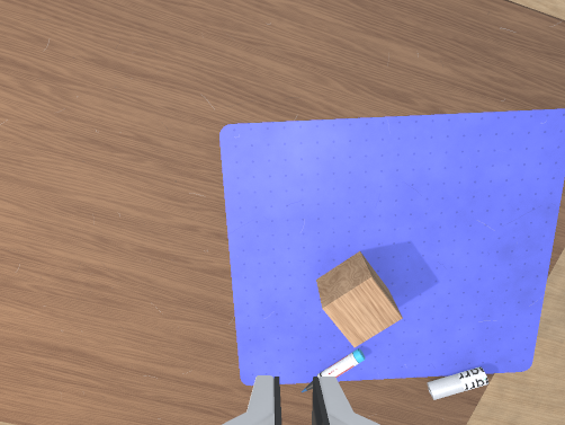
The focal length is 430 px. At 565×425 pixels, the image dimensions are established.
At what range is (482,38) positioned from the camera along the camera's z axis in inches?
16.43

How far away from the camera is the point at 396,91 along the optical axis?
1.420 feet

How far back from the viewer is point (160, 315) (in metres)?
0.516

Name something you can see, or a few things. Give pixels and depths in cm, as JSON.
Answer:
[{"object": "battery", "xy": [457, 383], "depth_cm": 54.2}, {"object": "marker", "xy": [340, 366], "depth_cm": 53.4}, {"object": "cube", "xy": [357, 300], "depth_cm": 44.5}]

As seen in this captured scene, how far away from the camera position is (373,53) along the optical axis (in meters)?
0.419

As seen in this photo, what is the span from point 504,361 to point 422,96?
35.7cm

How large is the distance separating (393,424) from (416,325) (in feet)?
0.511

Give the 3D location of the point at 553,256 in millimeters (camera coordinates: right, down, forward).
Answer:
(315, 50, 505)

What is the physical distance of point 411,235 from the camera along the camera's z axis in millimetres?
489

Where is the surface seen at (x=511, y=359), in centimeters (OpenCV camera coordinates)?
(29.0, 18.4, 55.4)

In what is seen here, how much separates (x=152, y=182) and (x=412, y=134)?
0.920 ft

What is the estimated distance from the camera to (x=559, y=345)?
1458 mm

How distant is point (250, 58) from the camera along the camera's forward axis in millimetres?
417

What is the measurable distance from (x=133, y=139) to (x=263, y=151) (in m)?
0.136

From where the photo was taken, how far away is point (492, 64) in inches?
16.78
